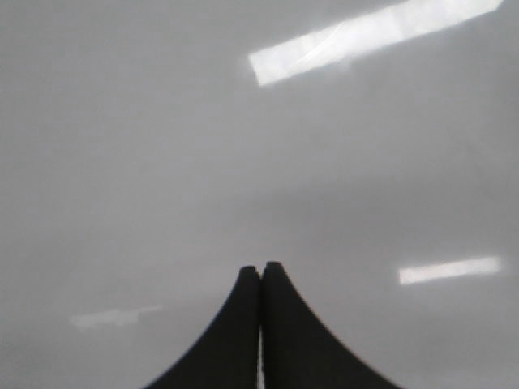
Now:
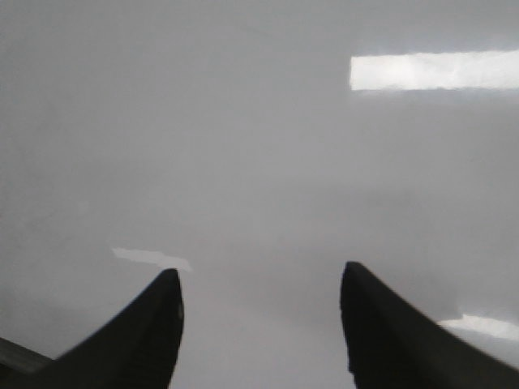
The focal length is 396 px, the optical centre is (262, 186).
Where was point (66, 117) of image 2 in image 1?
out of view
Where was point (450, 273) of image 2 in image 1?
[333, 128]
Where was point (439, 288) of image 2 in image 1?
[328, 149]
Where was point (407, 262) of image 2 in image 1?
[287, 136]
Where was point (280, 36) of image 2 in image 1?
out of view
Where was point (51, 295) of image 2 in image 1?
out of view
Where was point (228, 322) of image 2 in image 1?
[112, 286]
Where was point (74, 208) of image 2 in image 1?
out of view
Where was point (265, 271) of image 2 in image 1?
[139, 210]
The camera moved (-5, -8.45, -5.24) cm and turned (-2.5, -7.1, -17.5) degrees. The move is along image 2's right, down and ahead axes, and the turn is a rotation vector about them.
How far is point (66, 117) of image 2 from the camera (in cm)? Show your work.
Same point in image 1: out of view, so can't triangulate
Estimated depth ≈ 38.1 cm
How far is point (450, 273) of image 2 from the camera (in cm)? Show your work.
Same point in image 1: (333, 128)
Lens distortion: small
Corrected for the turn = (333, 128) rotated by (2.5, 7.1, 17.5) degrees = (403, 141)
Shift in y = 141 - 273 = -132 px
Pixels from centre = 141 - 186 = -45 px
Depth = (focal length · move down - pixels from centre · move ahead) / shift = (396 · (-8.45) - (-45) · (-5.24)) / (-132) = (-3346.2 - 235.8) / (-132) = -3582 / (-132) = 27.1 cm
